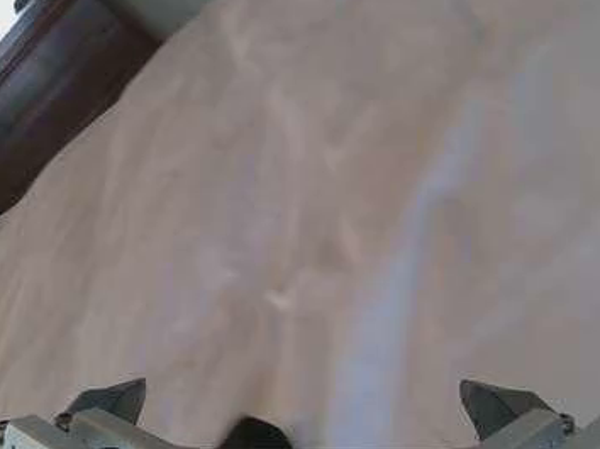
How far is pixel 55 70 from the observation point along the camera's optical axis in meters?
2.877

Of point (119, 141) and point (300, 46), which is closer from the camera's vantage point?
point (300, 46)

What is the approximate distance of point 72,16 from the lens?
2806 millimetres

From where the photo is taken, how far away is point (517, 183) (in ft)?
1.070

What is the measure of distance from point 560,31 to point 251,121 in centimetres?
36.9

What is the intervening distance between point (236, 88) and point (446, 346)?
550 millimetres

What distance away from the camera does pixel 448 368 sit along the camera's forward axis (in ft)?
0.951

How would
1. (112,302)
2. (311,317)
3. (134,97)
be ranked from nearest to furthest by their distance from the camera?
(311,317) → (112,302) → (134,97)

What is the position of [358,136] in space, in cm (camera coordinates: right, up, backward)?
(4.4, 6.6, -50.5)

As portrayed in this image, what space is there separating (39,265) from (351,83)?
0.564m

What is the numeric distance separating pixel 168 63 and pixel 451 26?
2.827ft

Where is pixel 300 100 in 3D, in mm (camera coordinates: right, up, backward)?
(1, 115, -625)

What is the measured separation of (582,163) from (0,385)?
2.092 feet

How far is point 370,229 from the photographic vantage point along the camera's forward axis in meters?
0.407

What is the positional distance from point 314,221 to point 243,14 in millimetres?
620

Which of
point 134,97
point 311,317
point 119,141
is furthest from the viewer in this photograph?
point 134,97

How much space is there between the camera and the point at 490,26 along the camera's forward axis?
1.604ft

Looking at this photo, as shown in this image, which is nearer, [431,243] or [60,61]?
[431,243]

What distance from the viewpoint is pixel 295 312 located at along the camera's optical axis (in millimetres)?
421

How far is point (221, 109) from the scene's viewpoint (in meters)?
0.778

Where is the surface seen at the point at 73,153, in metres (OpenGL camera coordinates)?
(-0.466, 0.146, -1.355)

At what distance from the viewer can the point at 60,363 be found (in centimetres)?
62.2

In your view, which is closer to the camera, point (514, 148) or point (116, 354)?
point (514, 148)
